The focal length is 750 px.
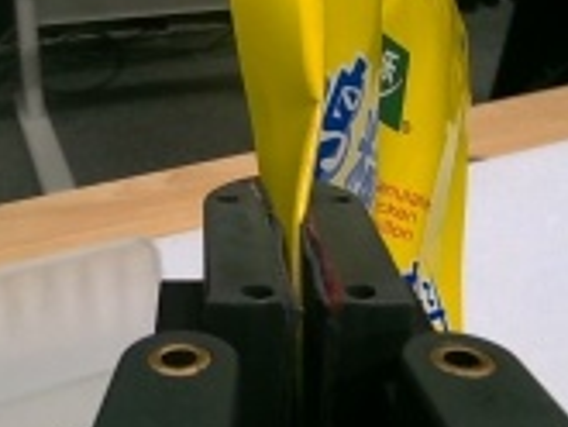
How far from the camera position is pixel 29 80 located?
155.8 centimetres

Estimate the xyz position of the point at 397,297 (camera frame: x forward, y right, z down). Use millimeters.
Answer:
(82, 12, 9)

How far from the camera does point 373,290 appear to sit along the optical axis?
0.083 m

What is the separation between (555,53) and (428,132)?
147.7 cm

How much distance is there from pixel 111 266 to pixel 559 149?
0.385 m

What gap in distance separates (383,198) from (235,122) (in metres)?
1.634

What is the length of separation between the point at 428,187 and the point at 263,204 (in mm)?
67

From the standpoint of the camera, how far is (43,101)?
5.255 feet

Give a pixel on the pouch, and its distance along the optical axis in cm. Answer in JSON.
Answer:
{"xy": [349, 111], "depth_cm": 12.4}

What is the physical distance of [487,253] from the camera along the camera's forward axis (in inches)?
18.06

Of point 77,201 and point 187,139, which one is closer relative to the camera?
point 77,201

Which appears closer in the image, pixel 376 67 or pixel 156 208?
pixel 376 67

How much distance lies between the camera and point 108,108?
1748 mm

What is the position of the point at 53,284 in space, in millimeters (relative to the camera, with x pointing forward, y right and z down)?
(285, -90, 28)

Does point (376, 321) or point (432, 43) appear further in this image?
point (432, 43)

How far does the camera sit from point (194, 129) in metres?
1.723

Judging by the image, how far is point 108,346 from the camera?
314mm

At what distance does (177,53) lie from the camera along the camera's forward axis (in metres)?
2.014
